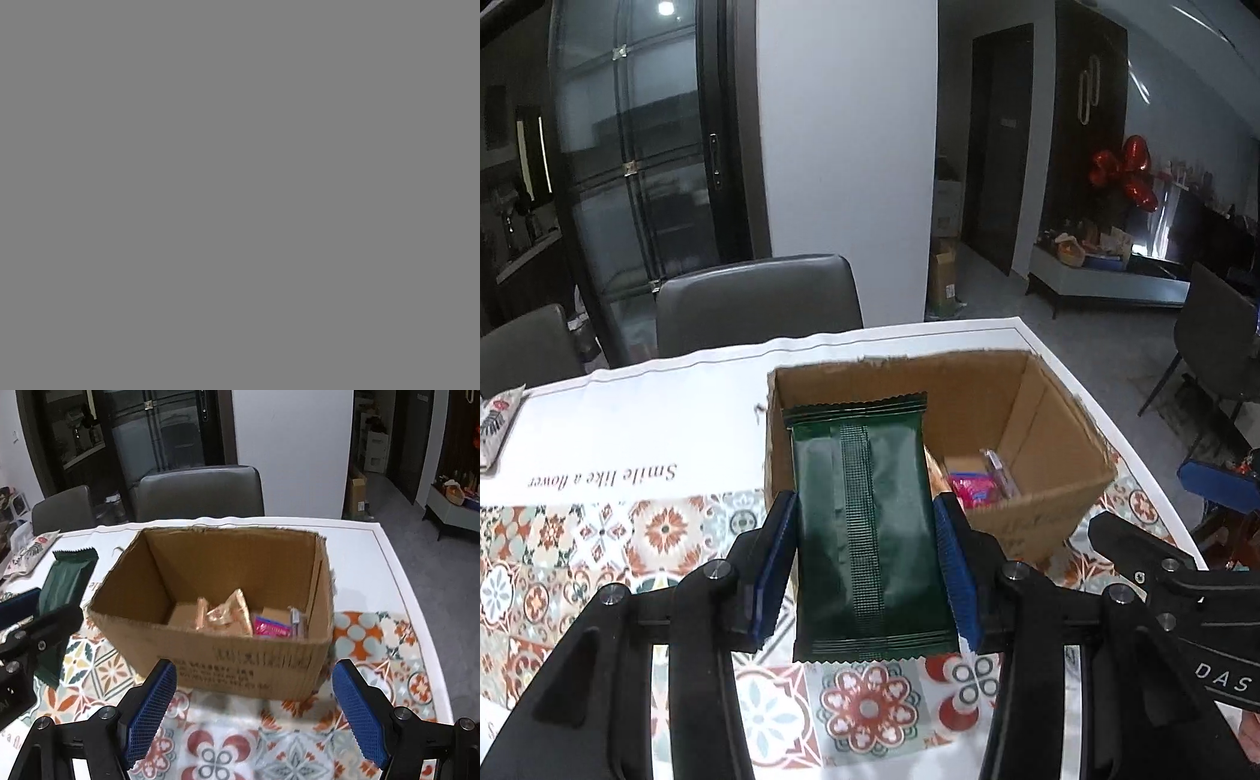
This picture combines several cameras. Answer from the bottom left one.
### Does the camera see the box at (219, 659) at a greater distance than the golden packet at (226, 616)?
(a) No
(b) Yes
a

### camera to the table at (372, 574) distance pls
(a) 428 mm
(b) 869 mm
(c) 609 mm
a

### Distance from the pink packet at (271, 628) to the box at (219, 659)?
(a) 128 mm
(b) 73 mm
a

